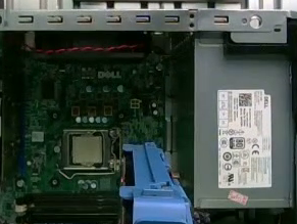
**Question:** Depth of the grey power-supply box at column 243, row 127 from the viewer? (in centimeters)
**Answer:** 32.5 cm.

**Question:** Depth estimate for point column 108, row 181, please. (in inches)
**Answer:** Maybe 18.2 in.

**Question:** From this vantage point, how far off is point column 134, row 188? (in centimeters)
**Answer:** I'd say 15.9 cm.

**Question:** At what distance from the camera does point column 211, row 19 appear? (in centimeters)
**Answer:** Somewhere near 30.5 cm.

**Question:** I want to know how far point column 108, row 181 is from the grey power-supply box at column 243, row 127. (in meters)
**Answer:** Somewhere around 0.193 m.

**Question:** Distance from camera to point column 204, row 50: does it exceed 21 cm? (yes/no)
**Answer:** yes

